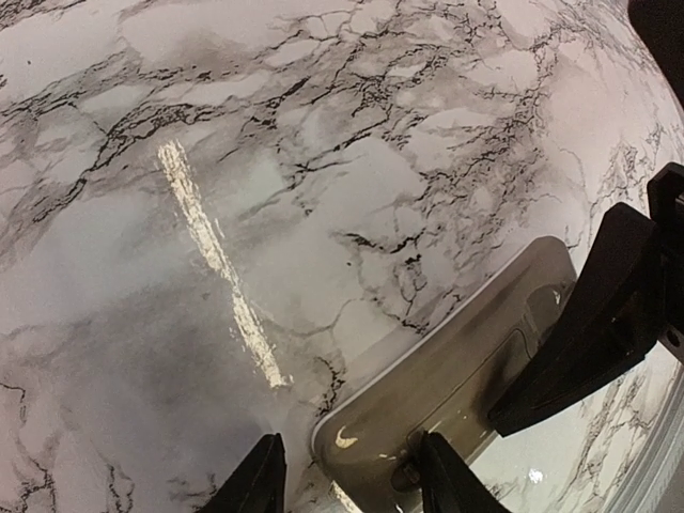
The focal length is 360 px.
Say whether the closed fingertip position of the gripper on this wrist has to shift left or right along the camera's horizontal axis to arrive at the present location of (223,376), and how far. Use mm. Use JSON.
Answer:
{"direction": "left", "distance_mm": 38}

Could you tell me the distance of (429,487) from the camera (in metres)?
0.081

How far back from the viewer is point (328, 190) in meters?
0.117

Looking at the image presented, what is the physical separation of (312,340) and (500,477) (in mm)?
111

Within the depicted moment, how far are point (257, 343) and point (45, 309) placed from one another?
0.219ft

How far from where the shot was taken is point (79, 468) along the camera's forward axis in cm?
7.6

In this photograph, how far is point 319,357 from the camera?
0.361ft

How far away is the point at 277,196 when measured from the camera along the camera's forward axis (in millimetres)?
110

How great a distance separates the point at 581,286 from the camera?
91 mm

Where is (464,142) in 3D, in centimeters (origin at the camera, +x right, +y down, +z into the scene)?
(5.0, -5.2, 14.4)

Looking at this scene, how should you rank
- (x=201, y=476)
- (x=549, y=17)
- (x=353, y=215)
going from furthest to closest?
(x=549, y=17) > (x=353, y=215) > (x=201, y=476)

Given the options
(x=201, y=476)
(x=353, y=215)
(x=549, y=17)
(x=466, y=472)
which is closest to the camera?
(x=466, y=472)

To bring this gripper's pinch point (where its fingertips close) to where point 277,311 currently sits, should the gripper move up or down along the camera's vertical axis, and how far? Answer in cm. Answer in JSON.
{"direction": "up", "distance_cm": 3.9}

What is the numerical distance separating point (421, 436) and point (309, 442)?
0.036m

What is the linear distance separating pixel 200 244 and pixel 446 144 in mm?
102

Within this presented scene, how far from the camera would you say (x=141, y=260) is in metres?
0.093

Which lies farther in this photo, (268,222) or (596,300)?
(268,222)

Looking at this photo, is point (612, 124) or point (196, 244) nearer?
point (196, 244)

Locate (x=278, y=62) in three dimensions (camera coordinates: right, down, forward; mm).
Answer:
(-25, -73, 115)

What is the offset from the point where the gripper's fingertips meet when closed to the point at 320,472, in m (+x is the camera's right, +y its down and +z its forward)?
(-0.011, 0.016, 0.012)

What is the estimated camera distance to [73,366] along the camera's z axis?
0.265 ft

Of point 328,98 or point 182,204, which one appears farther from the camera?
point 328,98

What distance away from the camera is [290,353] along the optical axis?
10.7 centimetres

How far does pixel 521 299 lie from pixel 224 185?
0.352 ft

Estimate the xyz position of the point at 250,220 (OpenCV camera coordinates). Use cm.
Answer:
(-3.0, -1.3, 10.7)

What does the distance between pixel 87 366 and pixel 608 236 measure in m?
0.158

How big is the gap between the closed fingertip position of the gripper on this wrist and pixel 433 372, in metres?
0.034
